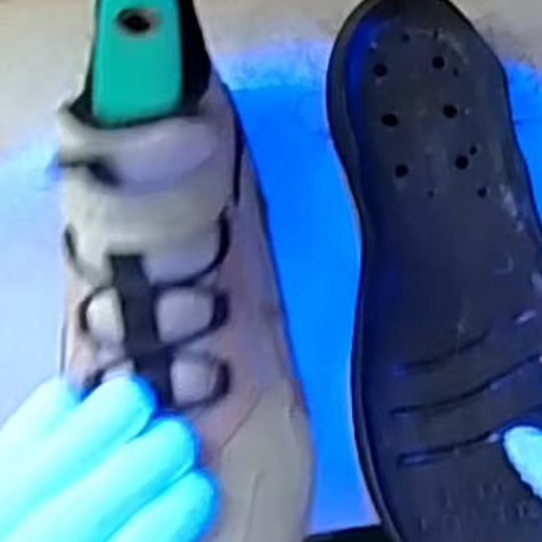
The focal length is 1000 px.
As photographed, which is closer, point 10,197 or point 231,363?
point 231,363

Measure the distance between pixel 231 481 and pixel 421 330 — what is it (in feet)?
0.399

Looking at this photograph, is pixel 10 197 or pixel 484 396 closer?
pixel 484 396

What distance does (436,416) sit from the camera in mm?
455

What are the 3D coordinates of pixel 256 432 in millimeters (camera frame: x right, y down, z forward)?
(-5, 62, 404)

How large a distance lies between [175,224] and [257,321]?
0.244 ft

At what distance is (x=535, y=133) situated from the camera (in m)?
0.515

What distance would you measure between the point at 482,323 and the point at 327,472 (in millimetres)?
97

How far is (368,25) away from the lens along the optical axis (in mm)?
500

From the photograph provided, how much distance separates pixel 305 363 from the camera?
46.2cm

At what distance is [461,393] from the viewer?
1.503 ft

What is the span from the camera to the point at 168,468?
373 mm

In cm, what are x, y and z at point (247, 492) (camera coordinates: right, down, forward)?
(-0.8, 8.3, 39.4)

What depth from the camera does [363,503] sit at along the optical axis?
45.2cm

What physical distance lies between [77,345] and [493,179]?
21.0 centimetres

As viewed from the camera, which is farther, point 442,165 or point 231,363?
point 442,165

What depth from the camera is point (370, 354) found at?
1.509 ft

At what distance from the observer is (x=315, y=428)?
457mm

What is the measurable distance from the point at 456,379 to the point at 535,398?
0.120 ft

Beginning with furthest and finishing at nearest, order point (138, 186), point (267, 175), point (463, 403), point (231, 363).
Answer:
point (267, 175), point (463, 403), point (231, 363), point (138, 186)

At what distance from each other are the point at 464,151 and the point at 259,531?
0.204 metres

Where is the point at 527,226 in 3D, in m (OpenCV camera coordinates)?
(0.121, -0.020, 0.466)

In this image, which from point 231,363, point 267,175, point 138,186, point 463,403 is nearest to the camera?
point 138,186
